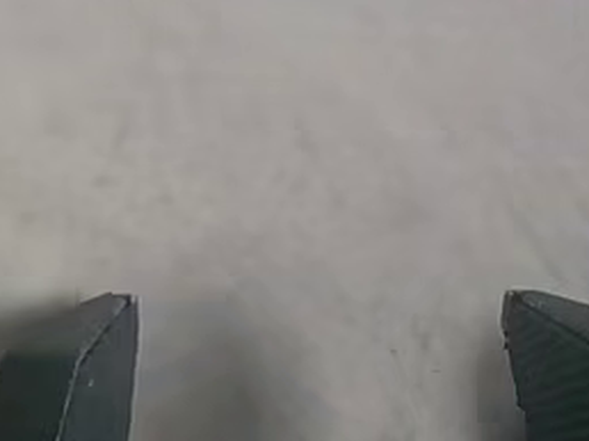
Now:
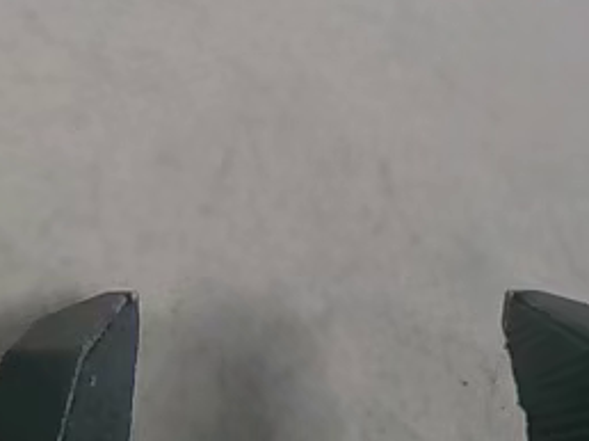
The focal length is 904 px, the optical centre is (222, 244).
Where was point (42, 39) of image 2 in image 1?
out of view
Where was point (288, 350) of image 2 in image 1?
[208, 333]
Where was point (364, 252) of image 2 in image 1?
[292, 214]
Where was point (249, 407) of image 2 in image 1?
[164, 403]
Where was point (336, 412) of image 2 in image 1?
[266, 397]
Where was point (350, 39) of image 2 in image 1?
out of view
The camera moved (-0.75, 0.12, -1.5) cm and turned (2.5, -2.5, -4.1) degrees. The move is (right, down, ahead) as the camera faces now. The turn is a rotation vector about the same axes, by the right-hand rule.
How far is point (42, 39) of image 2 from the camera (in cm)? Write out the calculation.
Match in image 1: out of view, so can't triangulate
Depth by eye ≈ 13.6 cm
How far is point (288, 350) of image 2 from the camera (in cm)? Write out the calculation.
Match in image 1: (208, 333)
Lens distortion: small
Corrected for the turn = (208, 333) rotated by (-2.5, 2.5, 4.1) degrees = (240, 373)
Shift in x = 240 - 288 = -48 px
Pixels from centre = 240 - 222 = 18 px
Depth = (focal length * move right - pixels from centre * move ahead) / shift = (904 * (-0.75) - 18 * (-1.5)) / (-48) = (-678 - (-27)) / (-48) = -651 / (-48) = 13.6 cm
